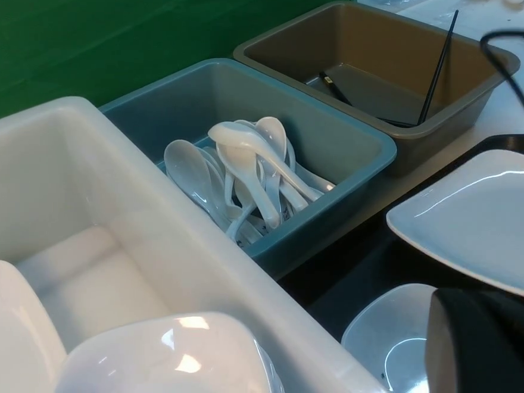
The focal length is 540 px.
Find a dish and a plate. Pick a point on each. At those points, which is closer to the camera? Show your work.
Dish: pixel (192, 353), depth: about 33.0 cm
Plate: pixel (472, 221), depth: about 57.1 cm
Comparison: 33.0 < 57.1
Closer: dish
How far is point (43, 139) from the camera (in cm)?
53.3
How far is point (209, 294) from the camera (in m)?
0.40
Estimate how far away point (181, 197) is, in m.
0.42
